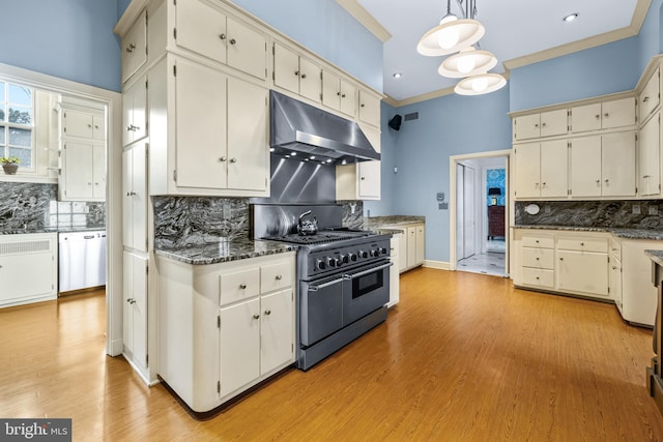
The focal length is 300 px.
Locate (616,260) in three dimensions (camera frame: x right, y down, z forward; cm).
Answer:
(342, 47, 360)

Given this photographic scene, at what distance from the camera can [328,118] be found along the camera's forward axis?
3074 mm

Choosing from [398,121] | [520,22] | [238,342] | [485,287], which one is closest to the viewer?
[238,342]

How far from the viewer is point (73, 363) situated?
249 cm

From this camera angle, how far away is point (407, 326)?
10.9ft

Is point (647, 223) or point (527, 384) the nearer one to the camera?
point (527, 384)

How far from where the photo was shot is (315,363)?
8.13 feet

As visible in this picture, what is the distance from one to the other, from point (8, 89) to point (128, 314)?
13.6ft

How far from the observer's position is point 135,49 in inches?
93.3

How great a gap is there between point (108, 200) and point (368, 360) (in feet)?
8.61

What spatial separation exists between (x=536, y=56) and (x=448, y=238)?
3.39 m

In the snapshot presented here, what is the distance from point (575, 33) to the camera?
420 cm

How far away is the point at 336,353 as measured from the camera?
2.67 meters

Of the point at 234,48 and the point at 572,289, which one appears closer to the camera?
the point at 234,48

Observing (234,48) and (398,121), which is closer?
(234,48)

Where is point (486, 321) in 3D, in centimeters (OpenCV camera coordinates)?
(178, 116, 346)

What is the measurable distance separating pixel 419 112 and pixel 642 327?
198 inches

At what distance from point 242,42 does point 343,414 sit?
9.03ft

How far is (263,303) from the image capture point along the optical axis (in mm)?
2119

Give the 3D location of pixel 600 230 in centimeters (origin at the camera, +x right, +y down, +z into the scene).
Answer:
(358, 12, 400)

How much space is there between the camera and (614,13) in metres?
3.77

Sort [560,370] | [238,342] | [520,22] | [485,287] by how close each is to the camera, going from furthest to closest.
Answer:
[485,287] > [520,22] > [560,370] > [238,342]

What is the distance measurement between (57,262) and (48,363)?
2.36 metres
